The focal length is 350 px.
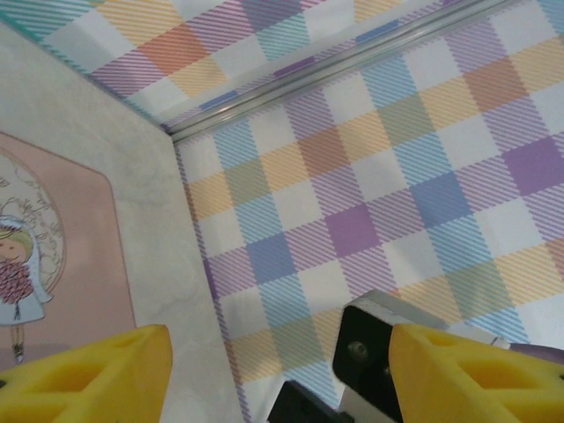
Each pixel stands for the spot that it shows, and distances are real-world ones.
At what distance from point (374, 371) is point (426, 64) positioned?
0.719 meters

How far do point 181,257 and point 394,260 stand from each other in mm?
398

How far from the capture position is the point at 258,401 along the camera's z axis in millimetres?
685

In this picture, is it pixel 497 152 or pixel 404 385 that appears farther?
pixel 497 152

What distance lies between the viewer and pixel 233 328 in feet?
2.360

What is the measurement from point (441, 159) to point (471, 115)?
0.106 meters

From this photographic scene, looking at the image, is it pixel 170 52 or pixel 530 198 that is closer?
pixel 170 52

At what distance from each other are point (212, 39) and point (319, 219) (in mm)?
387

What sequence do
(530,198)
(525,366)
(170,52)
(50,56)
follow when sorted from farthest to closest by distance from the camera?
(530,198) → (170,52) → (50,56) → (525,366)

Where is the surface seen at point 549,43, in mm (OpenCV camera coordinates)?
(518, -322, 652)

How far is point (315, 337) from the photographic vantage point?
679 mm

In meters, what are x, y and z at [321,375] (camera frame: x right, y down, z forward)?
(0.086, 0.316, 0.666)

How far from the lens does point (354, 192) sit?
2.302ft

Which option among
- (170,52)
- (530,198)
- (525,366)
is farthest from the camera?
(530,198)

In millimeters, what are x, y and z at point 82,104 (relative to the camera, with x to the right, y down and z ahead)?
(-276, -153, 486)

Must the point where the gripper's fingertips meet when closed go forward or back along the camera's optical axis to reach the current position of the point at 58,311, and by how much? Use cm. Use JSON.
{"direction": "forward", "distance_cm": 14.3}

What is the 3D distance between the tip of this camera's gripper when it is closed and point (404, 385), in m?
0.033

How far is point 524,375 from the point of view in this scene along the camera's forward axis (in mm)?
65

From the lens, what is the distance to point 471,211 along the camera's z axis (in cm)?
64.3

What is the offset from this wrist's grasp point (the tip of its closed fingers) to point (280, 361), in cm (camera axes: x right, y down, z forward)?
(0.7, 26.2, 59.5)

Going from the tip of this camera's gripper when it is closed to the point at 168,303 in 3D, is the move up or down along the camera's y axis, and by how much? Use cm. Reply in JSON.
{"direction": "down", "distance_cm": 10.3}

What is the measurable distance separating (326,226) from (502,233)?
0.322 meters

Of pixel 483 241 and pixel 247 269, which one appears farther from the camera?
pixel 247 269

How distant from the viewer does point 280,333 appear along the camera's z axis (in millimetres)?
696

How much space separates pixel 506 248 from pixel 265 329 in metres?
0.479

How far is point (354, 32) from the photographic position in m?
0.674

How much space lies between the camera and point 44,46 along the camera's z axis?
0.472 metres
